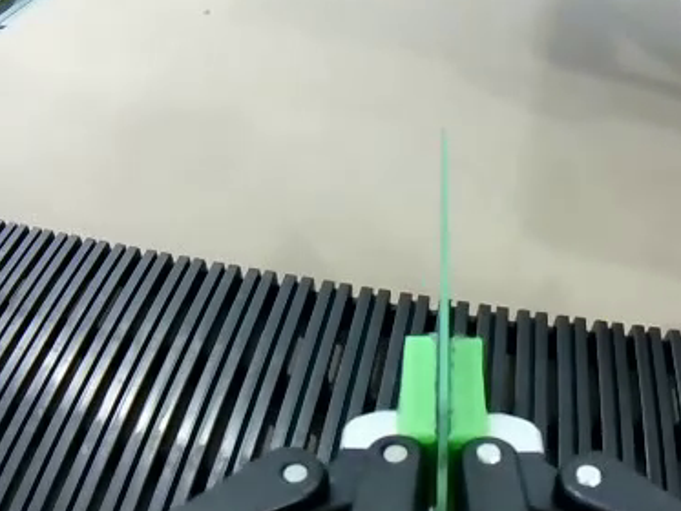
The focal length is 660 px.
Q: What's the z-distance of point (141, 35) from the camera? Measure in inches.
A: Roughly 18.9 in.
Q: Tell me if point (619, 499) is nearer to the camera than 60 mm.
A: No.
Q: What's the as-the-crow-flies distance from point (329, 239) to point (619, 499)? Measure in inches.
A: Roughly 9.1 in.
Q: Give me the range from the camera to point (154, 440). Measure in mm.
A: Roughly 213 mm.
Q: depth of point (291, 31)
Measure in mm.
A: Roughly 476 mm.
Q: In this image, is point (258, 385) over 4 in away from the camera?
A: Yes.
